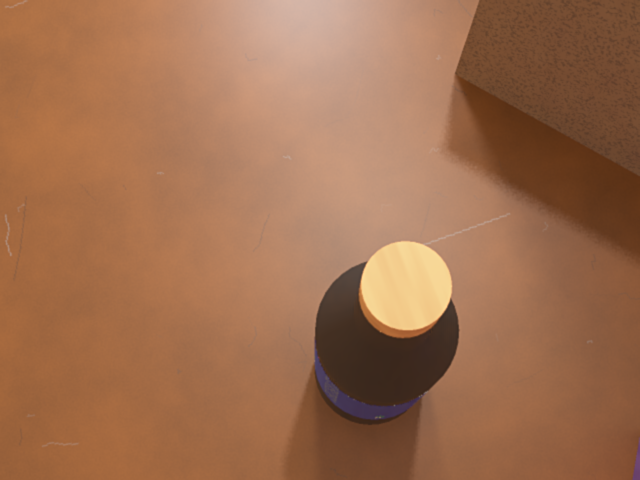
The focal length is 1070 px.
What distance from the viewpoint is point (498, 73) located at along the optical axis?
0.589m

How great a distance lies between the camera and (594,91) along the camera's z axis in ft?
1.796

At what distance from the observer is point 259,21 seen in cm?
62.7

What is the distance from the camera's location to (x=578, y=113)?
22.80 inches

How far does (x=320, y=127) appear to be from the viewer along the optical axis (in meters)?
0.612

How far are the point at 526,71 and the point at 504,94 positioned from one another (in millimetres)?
40

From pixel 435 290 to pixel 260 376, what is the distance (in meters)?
0.241

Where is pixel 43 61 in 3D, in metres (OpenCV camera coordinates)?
(-0.160, -0.103, 0.620)

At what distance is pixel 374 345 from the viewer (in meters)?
0.397

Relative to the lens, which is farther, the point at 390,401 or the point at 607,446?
the point at 607,446

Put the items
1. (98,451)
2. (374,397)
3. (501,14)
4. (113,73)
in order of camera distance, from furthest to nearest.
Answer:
(113,73) > (98,451) > (501,14) > (374,397)

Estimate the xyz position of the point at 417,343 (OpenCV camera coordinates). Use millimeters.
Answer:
(36, 38, 391)

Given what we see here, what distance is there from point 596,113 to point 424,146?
3.85 inches

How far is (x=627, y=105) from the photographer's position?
1.777 ft

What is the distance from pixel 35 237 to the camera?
595mm

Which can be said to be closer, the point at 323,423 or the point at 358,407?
the point at 358,407

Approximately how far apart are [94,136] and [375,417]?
0.231 metres
